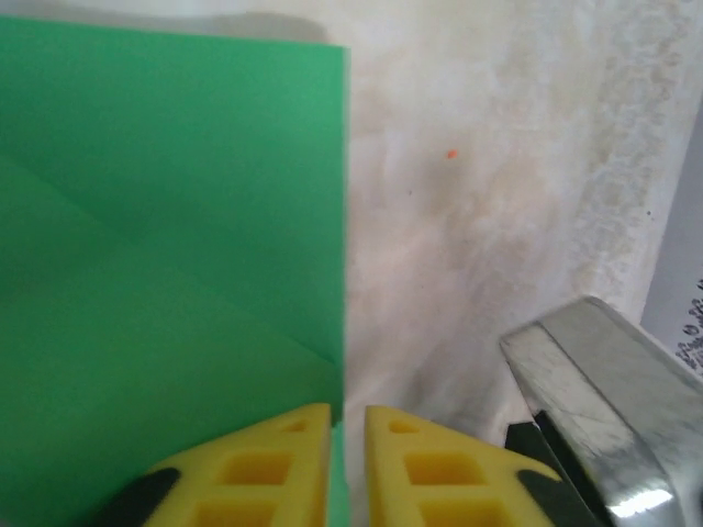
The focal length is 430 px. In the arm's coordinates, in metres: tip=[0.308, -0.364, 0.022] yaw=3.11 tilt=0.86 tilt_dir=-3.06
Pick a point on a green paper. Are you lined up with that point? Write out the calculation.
Green paper: at (171, 164)
Going straight down, the gripper lands at: (332, 415)
Gap right in the picture ≈ -0.029 m
Gap up in the picture ≈ 0.057 m
Picture right, in the arm's axes = (cos(yaw), sin(yaw)) = (cos(3.11), sin(3.11)) = (-1.000, 0.032)
Picture up, in the arm's axes = (-sin(yaw), cos(yaw)) = (-0.032, -1.000)
Move = gap right × picture right + gap up × picture up = -0.029 × (-1.000, 0.032) + 0.057 × (-0.032, -1.000) = (0.027, -0.058) m
Target = tip + move = (0.308, -0.364) + (0.027, -0.058) = (0.335, -0.422) m
Length of the move = √(0.027² + (-0.058)²) = 0.064 m
Lined up (within 0.02 m)? 0.064 ≥ 0.02, so no
